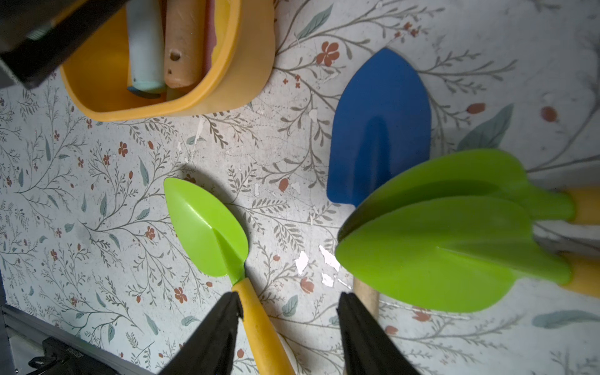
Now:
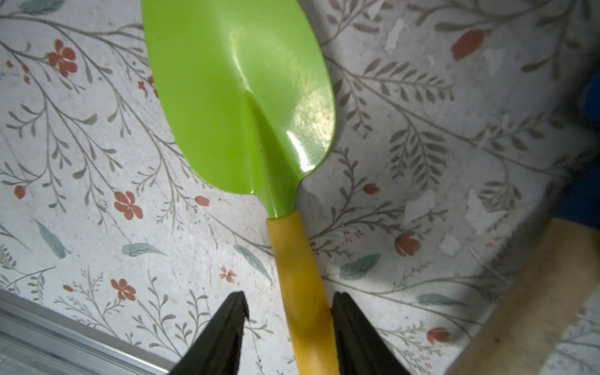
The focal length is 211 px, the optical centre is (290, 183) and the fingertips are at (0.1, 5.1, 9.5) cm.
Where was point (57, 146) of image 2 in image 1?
[150, 271]
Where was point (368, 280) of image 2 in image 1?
[299, 314]
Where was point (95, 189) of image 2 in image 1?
[166, 289]
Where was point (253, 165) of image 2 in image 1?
[221, 260]
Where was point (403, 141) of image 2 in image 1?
[279, 231]
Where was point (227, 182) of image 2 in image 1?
[214, 272]
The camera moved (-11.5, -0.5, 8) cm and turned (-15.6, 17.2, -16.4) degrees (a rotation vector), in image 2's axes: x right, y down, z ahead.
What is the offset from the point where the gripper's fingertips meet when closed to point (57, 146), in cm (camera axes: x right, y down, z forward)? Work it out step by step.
Same point in image 1: (150, 271)
Lens distortion: small, but non-square pixels can throw off triangulation
Depth by eye ≈ 12.1 cm
Right of the camera = (x − centre x) × depth ÷ focal length = (57 − 290) × 12.1 ÷ 211 = -13.4 cm
Down from the camera = (y − centre y) × depth ÷ focal length = (146 − 183) × 12.1 ÷ 211 = -2.1 cm
From the fingertips = (right, down, depth) − fingertips = (-13.4, -2.1, 12.1) − (0.1, 5.1, 9.5) = (-13.5, -7.2, 2.6) cm
Would the fingertips close on that exact spot? no
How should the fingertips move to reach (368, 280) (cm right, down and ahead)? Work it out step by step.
Same point in image 1: (299, 314)
Lens distortion: small
Corrected for the turn = (299, 314) rotated by (15.6, -17.2, 16.4) degrees = (210, 238)
Shift in x = 210 − 368 = -158 px
Pixels from centre = 210 − 290 = -80 px
Depth = (focal length × move right − pixels from centre × move ahead) ÷ shift = (211 × (-11.5) − (-80) × 8) ÷ (-158) = (-2426.5 − (-640)) ÷ (-158) = -1786.5 ÷ (-158) = 11.3 cm
Right of the camera ≈ 4.2 cm
Down from the camera ≈ 4.8 cm
From the fingertips = (right, down, depth) − fingertips = (4.2, 4.8, 11.3) − (0.1, 5.1, 9.5) = (4.1, -0.3, 1.8) cm
Would the fingertips close on that exact spot? no
